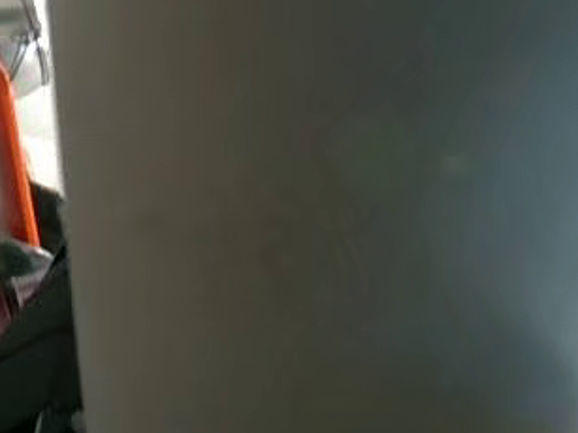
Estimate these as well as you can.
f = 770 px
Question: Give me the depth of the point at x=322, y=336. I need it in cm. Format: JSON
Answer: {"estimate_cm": 5.5}

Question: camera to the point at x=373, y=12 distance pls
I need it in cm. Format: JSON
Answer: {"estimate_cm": 4.5}

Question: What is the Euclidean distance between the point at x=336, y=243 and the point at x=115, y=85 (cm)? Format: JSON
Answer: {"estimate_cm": 1.8}

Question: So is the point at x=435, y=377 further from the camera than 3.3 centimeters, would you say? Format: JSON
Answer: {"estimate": true}

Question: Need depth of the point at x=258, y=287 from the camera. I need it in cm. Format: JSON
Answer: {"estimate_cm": 5.4}

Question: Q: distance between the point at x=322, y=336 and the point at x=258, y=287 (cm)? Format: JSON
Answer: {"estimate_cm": 0.6}

